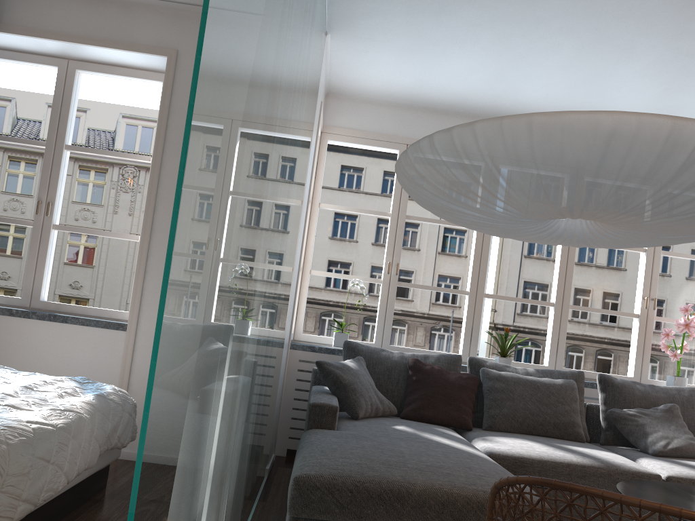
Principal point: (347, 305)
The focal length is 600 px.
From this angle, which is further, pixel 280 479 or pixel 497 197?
pixel 280 479

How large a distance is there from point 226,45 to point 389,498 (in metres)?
1.63

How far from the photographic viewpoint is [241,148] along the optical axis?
128 centimetres

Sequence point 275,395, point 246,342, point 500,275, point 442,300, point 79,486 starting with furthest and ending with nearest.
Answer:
1. point 442,300
2. point 500,275
3. point 275,395
4. point 79,486
5. point 246,342

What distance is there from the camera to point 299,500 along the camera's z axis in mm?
2119

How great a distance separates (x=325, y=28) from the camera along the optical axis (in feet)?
11.8

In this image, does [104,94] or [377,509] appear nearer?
[377,509]

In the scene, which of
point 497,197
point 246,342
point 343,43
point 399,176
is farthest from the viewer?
point 343,43

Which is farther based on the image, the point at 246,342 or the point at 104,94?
the point at 104,94

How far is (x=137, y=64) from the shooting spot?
12.9 feet

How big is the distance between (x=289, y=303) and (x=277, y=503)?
1.18 m

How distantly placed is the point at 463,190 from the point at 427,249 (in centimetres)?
5800

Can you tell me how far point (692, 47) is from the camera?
11.2 ft

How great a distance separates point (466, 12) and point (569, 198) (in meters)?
1.87

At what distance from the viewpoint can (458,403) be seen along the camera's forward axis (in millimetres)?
3792

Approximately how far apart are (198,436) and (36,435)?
94cm

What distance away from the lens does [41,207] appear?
3898mm

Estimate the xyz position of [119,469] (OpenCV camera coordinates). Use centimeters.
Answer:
(-129, 93, 340)

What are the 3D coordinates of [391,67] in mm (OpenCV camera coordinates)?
(302, -1645, 4144)

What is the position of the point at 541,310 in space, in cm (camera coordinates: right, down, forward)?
(1706, 42, 5265)

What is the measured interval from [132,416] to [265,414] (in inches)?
25.2

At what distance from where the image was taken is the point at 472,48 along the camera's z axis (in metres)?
3.74

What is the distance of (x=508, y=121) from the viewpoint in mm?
1810
